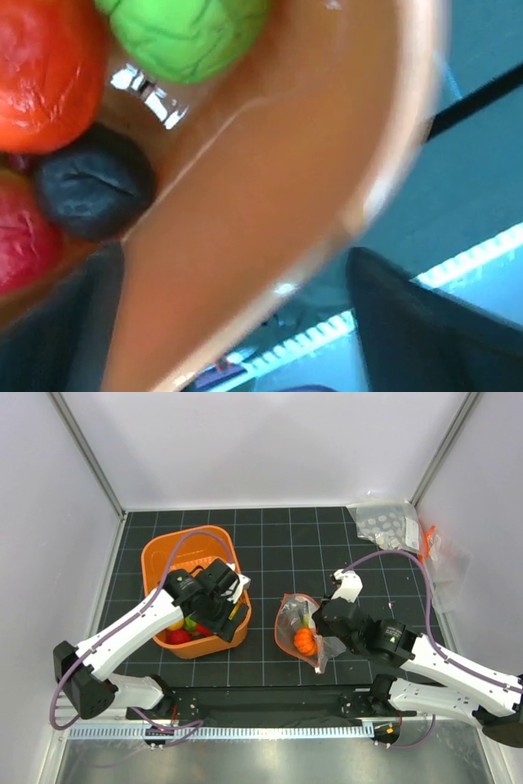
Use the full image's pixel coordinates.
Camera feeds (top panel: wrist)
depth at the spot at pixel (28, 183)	233 mm
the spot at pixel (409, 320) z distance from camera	96 mm
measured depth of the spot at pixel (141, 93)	253 mm
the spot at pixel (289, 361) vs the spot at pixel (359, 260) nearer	the spot at pixel (359, 260)
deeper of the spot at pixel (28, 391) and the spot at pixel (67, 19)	the spot at pixel (67, 19)
